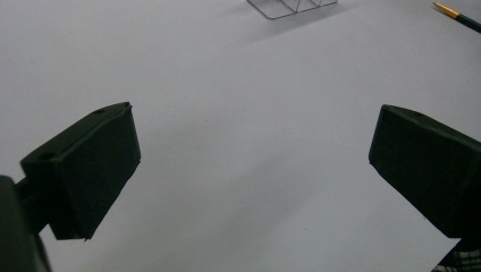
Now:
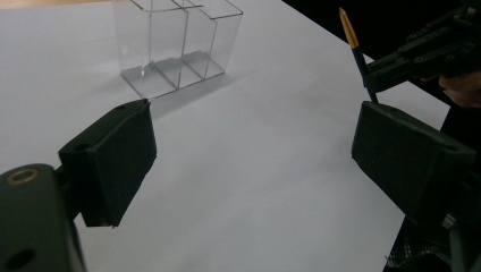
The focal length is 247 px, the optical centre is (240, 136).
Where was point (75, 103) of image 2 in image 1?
[216, 19]
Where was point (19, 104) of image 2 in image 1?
[180, 17]
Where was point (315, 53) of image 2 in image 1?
out of view
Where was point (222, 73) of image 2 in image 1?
[335, 2]
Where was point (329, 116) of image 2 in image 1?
[454, 45]
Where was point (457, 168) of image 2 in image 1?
on the gripper
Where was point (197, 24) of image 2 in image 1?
out of view
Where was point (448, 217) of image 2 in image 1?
on the gripper
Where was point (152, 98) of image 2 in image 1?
[275, 18]
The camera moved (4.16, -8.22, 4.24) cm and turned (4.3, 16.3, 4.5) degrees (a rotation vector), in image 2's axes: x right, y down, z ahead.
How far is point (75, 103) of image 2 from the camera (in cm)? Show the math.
Match in image 1: (216, 19)
Lens distortion: small
Corrected for the turn = (216, 19) rotated by (-4.3, -16.3, -4.5) degrees = (134, 38)
Disparity in y = 38 - 103 = -65 px
Pixels from centre = 38 - 136 = -98 px
Depth = (focal length * move down - pixels from centre * move ahead) / disparity = (247 * (-8.22) - (-98) * 4.24) / (-65) = (-2030.34 - (-415.52)) / (-65) = -1614.82 / (-65) = 24.8 cm
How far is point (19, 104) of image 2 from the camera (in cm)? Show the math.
Match in image 1: (180, 17)
Lens distortion: small
Corrected for the turn = (180, 17) rotated by (-4.3, -16.3, -4.5) degrees = (92, 34)
Disparity in x = 92 - 19 = 73 px
Pixels from centre = 92 - 240 = -148 px
Depth = (focal length * move right - pixels from centre * move ahead) / disparity = (247 * 4.16 - (-148) * 4.24) / 73 = (1027.52 - (-627.52)) / 73 = 1655.04 / 73 = 22.7 cm
